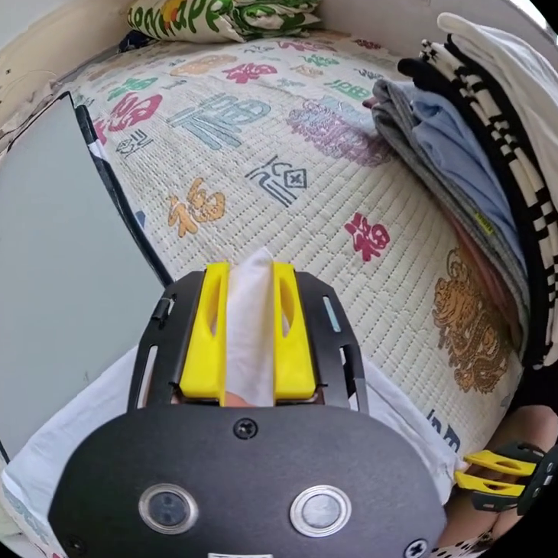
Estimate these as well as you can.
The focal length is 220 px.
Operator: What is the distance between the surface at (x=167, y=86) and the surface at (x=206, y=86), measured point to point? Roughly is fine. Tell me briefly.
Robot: Roughly 0.20 metres in a straight line.
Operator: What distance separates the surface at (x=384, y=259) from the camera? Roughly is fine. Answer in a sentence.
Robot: I'd estimate 0.37 metres.
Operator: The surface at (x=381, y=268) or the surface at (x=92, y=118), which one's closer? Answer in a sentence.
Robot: The surface at (x=381, y=268) sits closer.
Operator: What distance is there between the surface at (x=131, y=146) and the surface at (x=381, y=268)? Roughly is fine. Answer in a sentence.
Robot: I'd say 0.68 metres.
